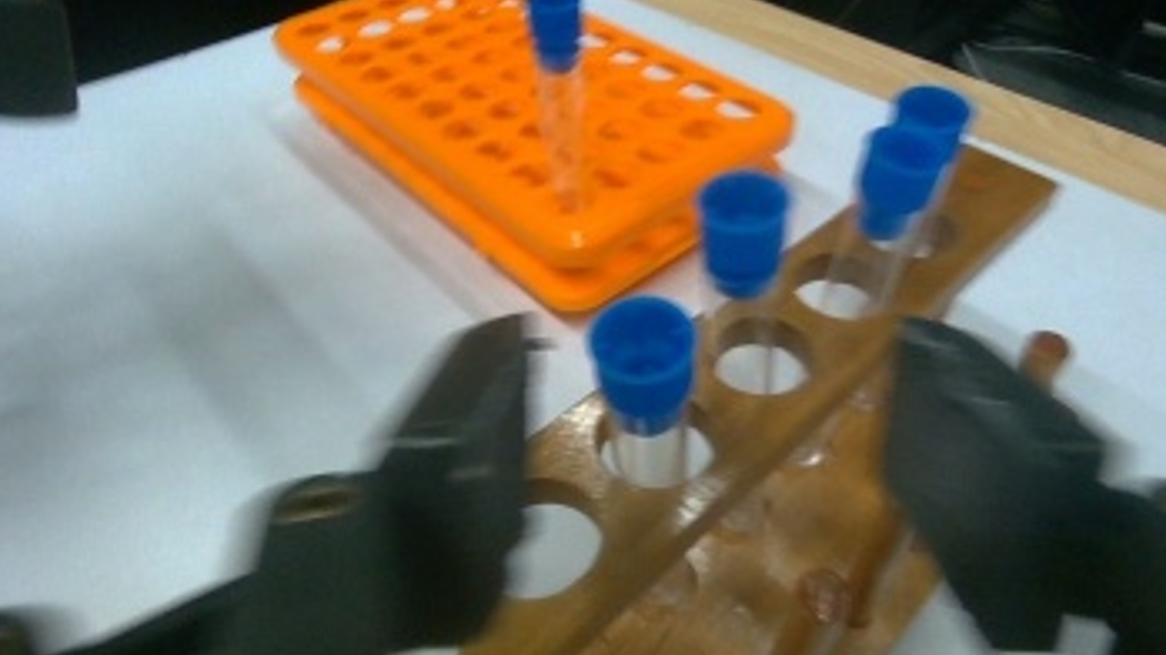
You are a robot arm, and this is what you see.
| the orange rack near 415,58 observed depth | 34.0 centimetres |
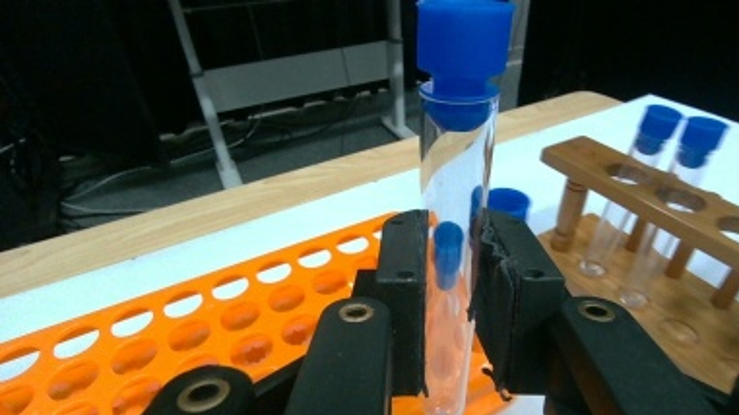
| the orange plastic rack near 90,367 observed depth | 17.9 centimetres |
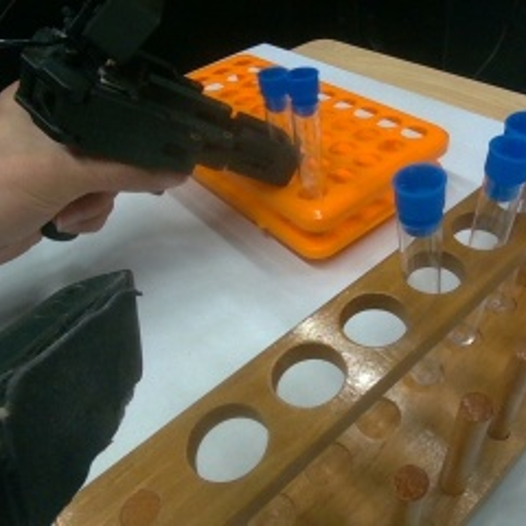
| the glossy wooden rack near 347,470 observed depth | 19.3 centimetres |
